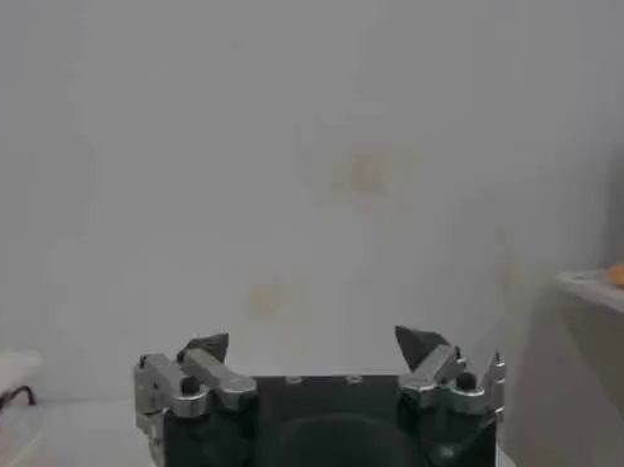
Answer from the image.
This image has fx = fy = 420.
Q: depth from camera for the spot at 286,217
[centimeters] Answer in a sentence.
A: The distance between the lens and the spot at 286,217 is 60.6 centimeters.
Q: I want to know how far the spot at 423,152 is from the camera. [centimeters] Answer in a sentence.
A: The spot at 423,152 appears at a camera distance of 61.5 centimeters.
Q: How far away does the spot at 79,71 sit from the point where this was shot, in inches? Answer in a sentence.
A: From the viewpoint of this photo, the spot at 79,71 is 21.6 inches away.
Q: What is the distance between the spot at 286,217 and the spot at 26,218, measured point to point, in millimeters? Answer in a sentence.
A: The spot at 286,217 and the spot at 26,218 sit about 371 millimeters from each other.
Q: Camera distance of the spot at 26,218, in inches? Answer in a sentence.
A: From the viewpoint of this photo, the spot at 26,218 is 22.3 inches away.
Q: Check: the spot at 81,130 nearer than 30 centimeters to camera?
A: No
